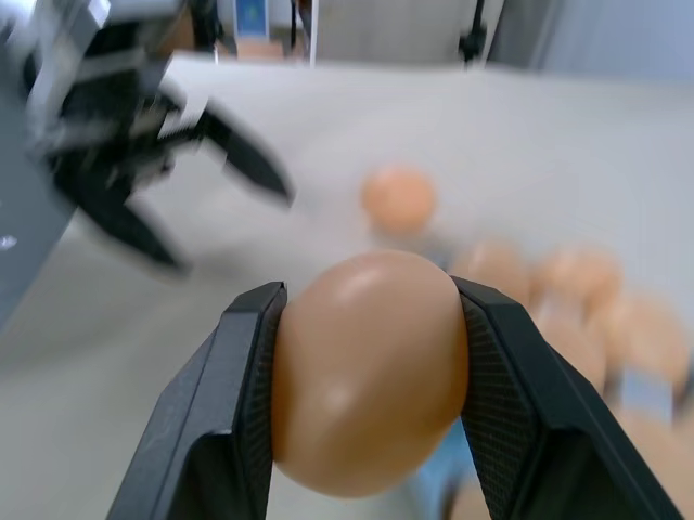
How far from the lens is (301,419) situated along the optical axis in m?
0.07

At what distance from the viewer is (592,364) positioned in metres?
0.16

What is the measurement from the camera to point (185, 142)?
0.778 ft

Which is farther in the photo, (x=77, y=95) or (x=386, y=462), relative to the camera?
(x=77, y=95)

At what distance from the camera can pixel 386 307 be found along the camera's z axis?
3.13 inches

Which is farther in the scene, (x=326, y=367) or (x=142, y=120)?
(x=142, y=120)

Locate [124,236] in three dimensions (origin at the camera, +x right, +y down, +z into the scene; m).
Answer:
(-0.092, -0.010, 0.180)

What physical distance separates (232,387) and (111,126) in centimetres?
18.0

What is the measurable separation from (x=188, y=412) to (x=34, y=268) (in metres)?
0.25

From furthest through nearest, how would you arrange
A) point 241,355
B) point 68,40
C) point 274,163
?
point 274,163
point 68,40
point 241,355

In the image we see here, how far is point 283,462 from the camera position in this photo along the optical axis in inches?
3.05

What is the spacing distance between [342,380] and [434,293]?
0.087ft

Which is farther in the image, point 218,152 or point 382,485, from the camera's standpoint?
point 218,152

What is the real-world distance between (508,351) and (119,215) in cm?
17.4

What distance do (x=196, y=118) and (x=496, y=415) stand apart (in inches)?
9.24

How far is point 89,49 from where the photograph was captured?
0.17m

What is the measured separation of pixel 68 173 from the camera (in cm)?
18.8

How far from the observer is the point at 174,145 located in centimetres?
23.3

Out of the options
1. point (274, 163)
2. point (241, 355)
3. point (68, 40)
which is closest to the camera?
point (241, 355)

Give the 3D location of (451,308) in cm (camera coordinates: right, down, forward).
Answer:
(2.2, 1.0, 8.4)

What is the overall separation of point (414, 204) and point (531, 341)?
20.2 centimetres

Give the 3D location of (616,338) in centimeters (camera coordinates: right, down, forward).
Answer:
(11.8, 3.4, 18.3)

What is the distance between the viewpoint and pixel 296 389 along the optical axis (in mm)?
75
